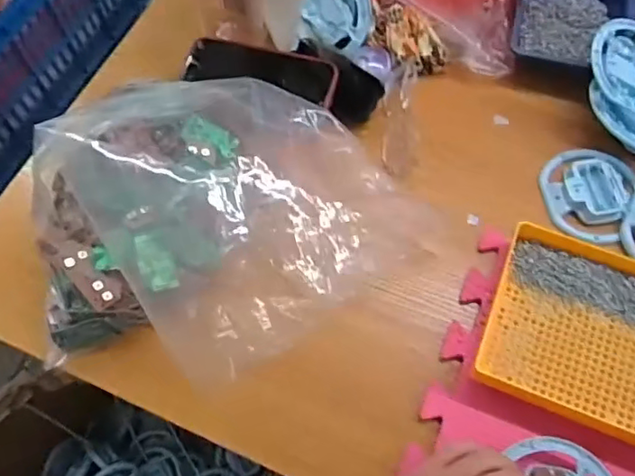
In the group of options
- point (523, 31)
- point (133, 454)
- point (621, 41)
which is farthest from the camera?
point (133, 454)

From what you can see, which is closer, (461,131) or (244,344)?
(244,344)

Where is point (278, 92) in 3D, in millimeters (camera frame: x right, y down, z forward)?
(-36, -136, 551)

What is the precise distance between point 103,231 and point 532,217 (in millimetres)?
403

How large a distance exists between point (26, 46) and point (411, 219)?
3.478ft

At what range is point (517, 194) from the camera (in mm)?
599

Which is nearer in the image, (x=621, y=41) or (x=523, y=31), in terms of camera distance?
(x=621, y=41)

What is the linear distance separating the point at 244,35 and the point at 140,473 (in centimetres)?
80.3

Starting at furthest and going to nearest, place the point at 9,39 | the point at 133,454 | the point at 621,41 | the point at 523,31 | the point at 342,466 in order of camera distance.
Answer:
the point at 9,39
the point at 133,454
the point at 523,31
the point at 621,41
the point at 342,466

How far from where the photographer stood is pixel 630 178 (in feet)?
1.942

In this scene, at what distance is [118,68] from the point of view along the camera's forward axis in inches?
26.83

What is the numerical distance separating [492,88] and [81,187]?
0.437m

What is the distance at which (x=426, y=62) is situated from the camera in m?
0.641

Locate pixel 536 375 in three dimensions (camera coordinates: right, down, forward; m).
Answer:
(0.184, 0.115, 0.494)

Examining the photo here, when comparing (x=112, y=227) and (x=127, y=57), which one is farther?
(x=127, y=57)

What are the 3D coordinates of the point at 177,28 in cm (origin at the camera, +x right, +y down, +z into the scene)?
(-15.8, -23.8, 67.3)

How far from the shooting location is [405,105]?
2.089ft

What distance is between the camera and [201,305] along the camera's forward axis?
520 millimetres

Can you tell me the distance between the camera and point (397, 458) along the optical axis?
48.3 cm

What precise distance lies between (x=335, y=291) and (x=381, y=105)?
21.9 cm

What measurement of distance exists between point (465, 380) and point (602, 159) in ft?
0.916

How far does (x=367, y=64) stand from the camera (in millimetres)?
644

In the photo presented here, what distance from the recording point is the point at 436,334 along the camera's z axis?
0.530 m
